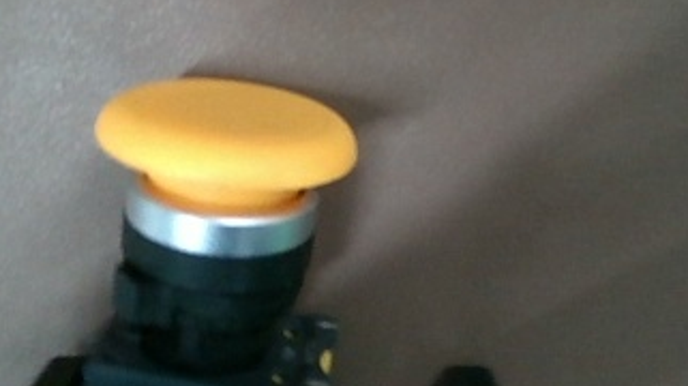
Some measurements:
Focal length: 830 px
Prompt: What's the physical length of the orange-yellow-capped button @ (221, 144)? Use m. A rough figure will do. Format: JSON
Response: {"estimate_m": 0.04}

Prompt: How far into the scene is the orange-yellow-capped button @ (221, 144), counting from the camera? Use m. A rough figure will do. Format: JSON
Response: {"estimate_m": 0.11}

